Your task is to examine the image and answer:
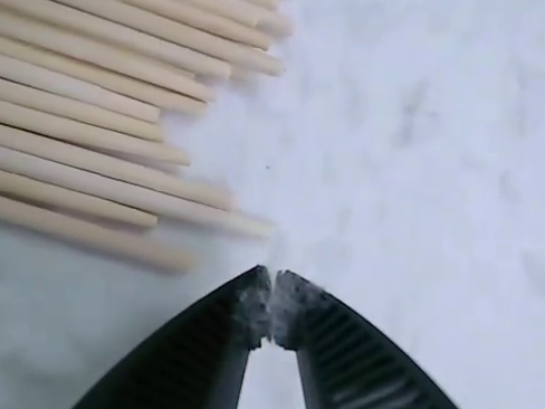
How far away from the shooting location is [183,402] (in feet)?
0.299

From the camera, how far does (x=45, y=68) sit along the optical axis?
0.482 feet

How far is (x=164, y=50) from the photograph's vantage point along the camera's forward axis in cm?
15.4

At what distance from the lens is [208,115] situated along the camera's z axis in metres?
0.158

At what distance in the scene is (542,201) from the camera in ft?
0.585

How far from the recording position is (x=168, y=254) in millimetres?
145

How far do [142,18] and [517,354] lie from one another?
0.528ft

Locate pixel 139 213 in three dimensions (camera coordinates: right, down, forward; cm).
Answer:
(-3.7, 0.3, 14.4)

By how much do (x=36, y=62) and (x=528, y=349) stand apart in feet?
0.584

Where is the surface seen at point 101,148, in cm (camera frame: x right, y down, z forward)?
(-4.9, -1.6, 14.9)

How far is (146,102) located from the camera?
0.501ft

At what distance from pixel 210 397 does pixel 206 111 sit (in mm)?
92

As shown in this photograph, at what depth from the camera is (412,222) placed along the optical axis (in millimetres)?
166

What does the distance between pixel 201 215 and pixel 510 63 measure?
13.0 cm

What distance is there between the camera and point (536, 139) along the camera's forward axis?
0.183m

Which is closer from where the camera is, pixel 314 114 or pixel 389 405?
pixel 389 405

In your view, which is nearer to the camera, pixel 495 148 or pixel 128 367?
pixel 128 367

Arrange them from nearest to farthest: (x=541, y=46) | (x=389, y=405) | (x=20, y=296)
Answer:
(x=389, y=405)
(x=20, y=296)
(x=541, y=46)

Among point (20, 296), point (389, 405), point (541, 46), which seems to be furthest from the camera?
point (541, 46)

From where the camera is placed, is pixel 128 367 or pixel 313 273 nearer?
pixel 128 367

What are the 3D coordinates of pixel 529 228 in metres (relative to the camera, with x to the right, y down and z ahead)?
(0.092, 0.009, 0.175)

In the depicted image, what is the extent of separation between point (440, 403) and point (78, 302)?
0.098 meters

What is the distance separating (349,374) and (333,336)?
1.2cm
